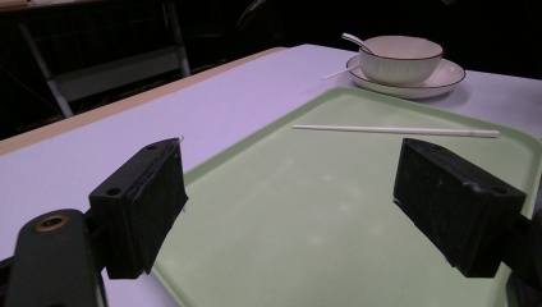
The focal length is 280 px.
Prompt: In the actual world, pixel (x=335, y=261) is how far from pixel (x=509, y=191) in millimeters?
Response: 152 millimetres

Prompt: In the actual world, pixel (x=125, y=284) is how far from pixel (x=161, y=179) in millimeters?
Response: 160 millimetres

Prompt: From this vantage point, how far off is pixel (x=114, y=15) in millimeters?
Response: 1836 millimetres

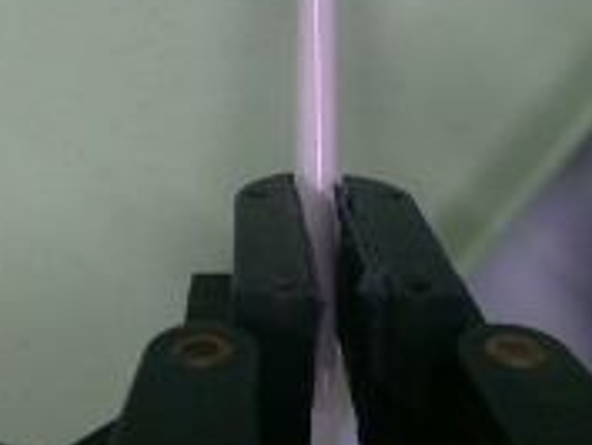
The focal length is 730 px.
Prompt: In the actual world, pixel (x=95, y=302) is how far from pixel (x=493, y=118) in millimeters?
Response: 76 millimetres

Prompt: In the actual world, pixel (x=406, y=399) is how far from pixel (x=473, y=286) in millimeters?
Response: 59 millimetres

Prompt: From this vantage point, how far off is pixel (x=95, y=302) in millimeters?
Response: 124 millimetres

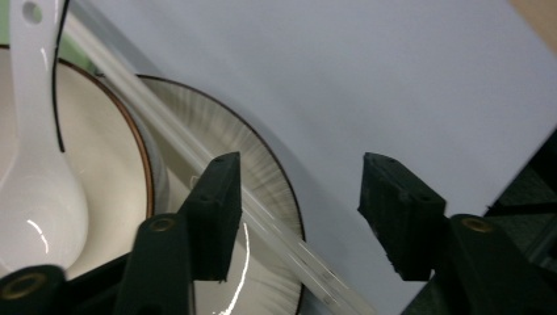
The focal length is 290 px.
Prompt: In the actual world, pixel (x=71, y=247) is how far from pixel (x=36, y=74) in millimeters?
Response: 79 millimetres

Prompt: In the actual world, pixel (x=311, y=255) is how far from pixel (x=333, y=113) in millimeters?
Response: 87 millimetres

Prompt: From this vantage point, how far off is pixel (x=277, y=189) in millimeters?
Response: 147 millimetres

